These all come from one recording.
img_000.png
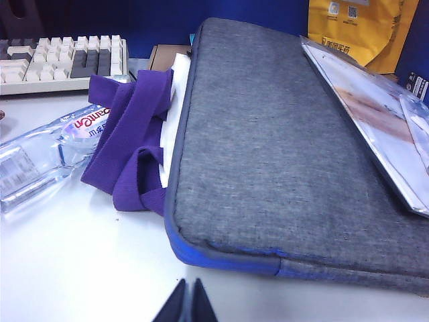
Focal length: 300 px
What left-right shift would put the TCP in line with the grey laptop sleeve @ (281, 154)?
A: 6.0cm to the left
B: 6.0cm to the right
B
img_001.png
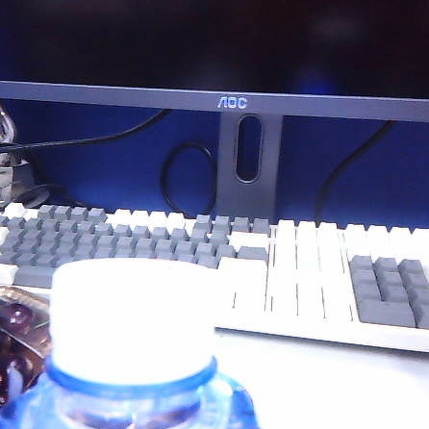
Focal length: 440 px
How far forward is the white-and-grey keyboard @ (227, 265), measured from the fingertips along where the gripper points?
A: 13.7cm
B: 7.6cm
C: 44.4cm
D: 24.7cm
D
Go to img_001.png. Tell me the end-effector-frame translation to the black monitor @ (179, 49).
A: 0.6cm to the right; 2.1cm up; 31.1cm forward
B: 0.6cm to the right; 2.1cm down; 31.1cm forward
A
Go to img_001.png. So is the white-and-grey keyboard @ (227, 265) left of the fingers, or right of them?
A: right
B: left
A
